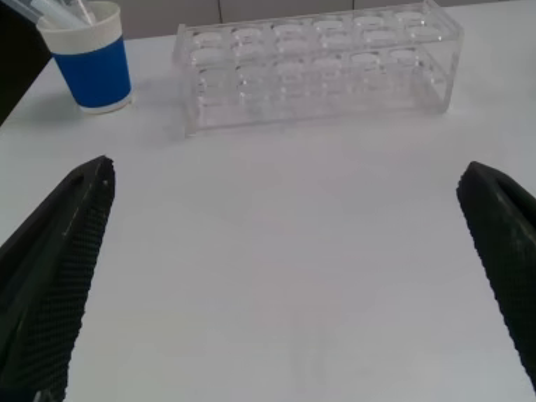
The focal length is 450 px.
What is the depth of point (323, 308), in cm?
26.5
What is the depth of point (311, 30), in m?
0.403
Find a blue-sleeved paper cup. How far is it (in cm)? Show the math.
Position in the image: (88, 49)
Endpoints: (82, 28), (109, 111)
Size in the image = √((109 − 82)² + (111 − 28)²) = 87 px
Real size ≈ 8.6 cm
Distance = focal length × real size ÷ size in the image = 450 × 8.6 ÷ 87 = 44.5 cm
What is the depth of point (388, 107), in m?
0.414
